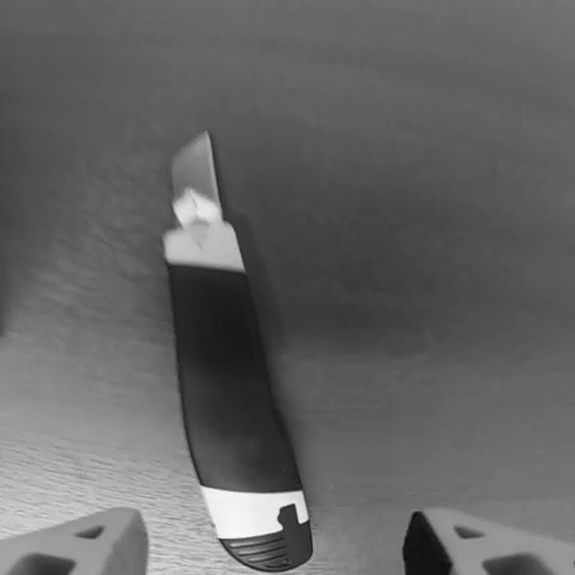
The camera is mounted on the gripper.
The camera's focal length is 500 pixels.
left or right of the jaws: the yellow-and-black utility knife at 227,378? left
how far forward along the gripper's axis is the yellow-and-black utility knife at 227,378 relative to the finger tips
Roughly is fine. approx. 9 centimeters
